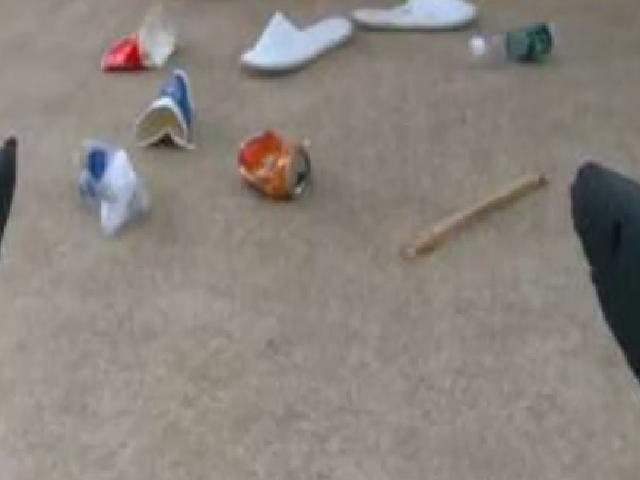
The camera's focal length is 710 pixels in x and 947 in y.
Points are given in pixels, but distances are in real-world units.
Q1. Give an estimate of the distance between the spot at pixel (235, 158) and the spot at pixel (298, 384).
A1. About 40.2cm

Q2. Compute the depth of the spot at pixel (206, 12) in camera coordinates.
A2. About 153.9cm

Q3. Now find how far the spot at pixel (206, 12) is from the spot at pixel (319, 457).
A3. About 106.0cm

